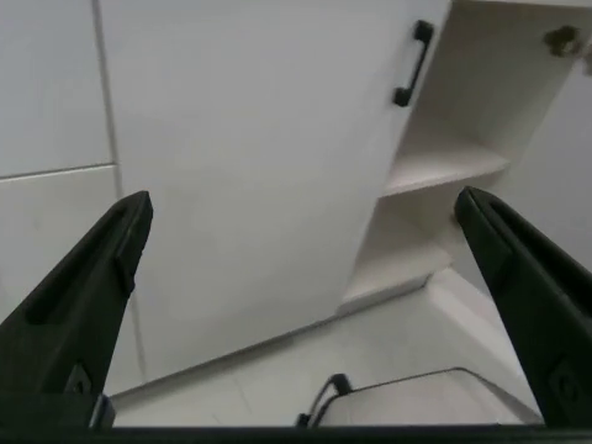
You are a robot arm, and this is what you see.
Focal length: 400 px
The picture puts the closed cabinet door seen at (243, 160) at a depth of 18.7 inches.
Of the two, the surface at (559, 197) and the surface at (460, 270), the farther is the surface at (460, 270).
In this image, the depth of the surface at (22, 233) is roughly 15.5 inches.
Compared with the surface at (550, 366), the surface at (111, 53) is farther from the lens by 9.8 inches.
